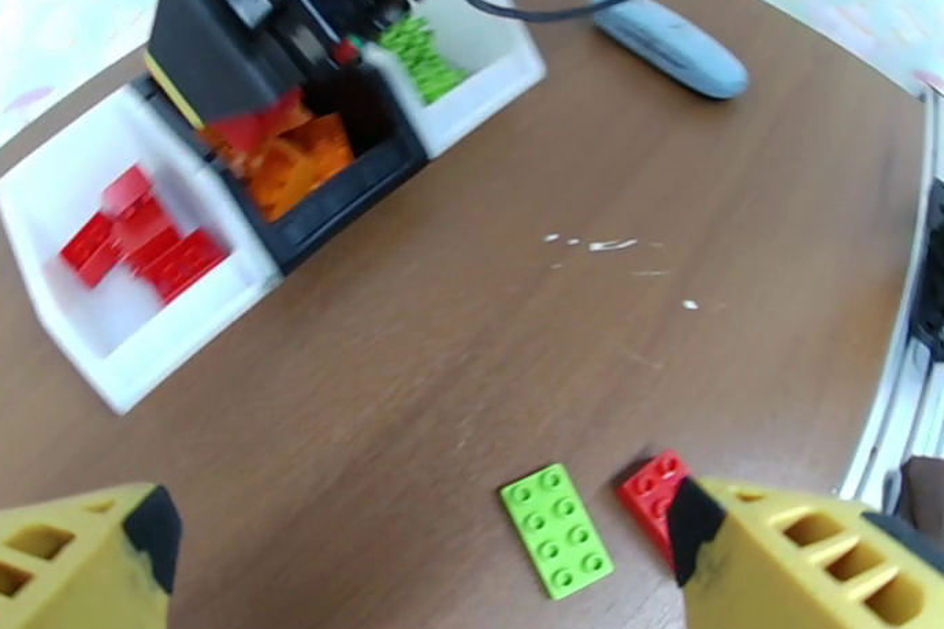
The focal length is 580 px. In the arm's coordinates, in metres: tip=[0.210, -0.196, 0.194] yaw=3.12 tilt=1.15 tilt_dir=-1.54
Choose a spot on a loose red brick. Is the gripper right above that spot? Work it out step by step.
Loose red brick: pixel (650, 486)
Where the gripper would land: (455, 590)
Offset right in the image ≈ 0.096 m
Offset up in the image ≈ 0.040 m
Image right, in the arm's axes = (cos(yaw), sin(yaw)) = (cos(3.12), sin(3.12)) = (-1.000, 0.022)
Image up, in the arm's axes = (-sin(yaw), cos(yaw)) = (-0.022, -1.000)
Move = offset right · image right + offset up · image up = 0.096 · (-1.000, 0.022) + 0.040 · (-0.022, -1.000) = (-0.097, -0.038) m
New position = tip + move = (0.210, -0.196) + (-0.097, -0.038) = (0.113, -0.234) m
Distance to move = √((-0.097)² + (-0.038)²) = 0.104 m
Lined up (within 0.02 m)? 0.104 ≥ 0.02, so no
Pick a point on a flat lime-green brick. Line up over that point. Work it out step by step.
Flat lime-green brick: pixel (557, 529)
Where the gripper would land: (455, 590)
Offset right in the image ≈ 0.049 m
Offset up in the image ≈ 0.026 m
Image right, in the arm's axes = (cos(yaw), sin(yaw)) = (cos(3.12), sin(3.12)) = (-1.000, 0.022)
Image up, in the arm's axes = (-sin(yaw), cos(yaw)) = (-0.022, -1.000)
Move = offset right · image right + offset up · image up = 0.049 · (-1.000, 0.022) + 0.026 · (-0.022, -1.000) = (-0.050, -0.025) m
New position = tip + move = (0.210, -0.196) + (-0.050, -0.025) = (0.160, -0.221) m
Distance to move = √((-0.050)² + (-0.025)²) = 0.056 m
Lined up before the move (within 0.02 m)? 0.056 ≥ 0.02, so no
